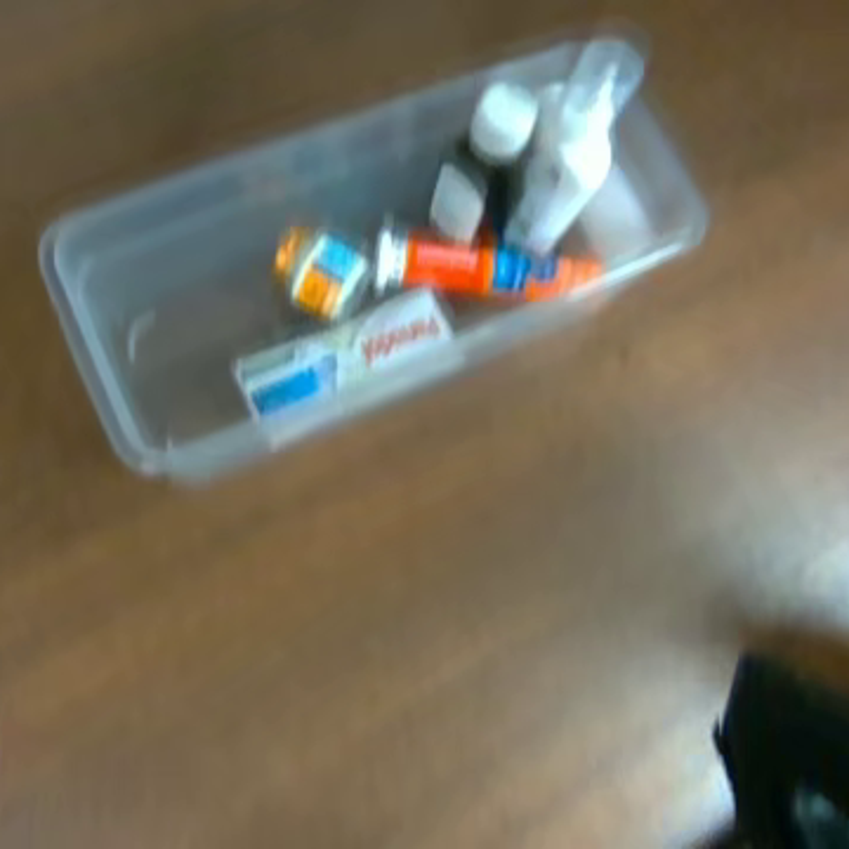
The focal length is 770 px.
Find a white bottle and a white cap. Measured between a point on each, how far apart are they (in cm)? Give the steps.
White bottle: at (567, 166), depth ≈ 40.2 cm
White cap: at (505, 116), depth ≈ 38.0 cm
Gap in the image plane ≈ 4.0 cm
Depth gap = 40.2 − 38.0 = 2.2 cm
Total distance = √(gap in the image plane² + depth gap²) = √(4.0² + 2.2²) = 4.6 cm
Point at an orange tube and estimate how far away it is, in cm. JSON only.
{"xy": [463, 270], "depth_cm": 45.6}
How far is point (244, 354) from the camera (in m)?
0.453
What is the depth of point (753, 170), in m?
0.526
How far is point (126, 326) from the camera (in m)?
0.449
